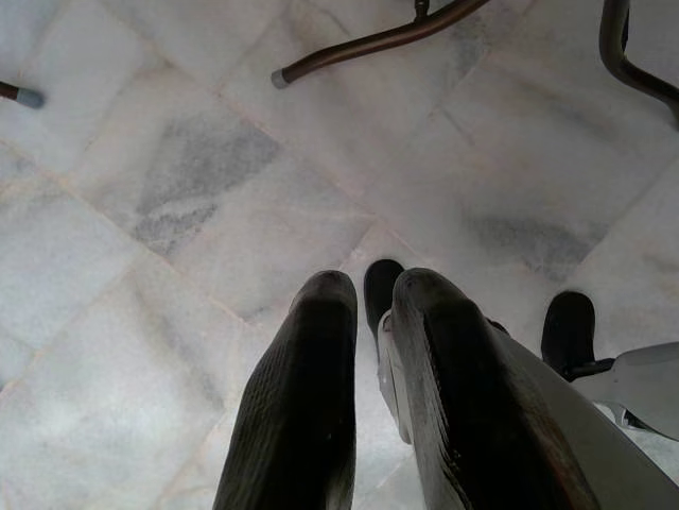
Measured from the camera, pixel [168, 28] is 66.8 cm away.
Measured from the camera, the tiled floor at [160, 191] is 66.5 cm away.
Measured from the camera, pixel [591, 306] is 66.0 cm away.
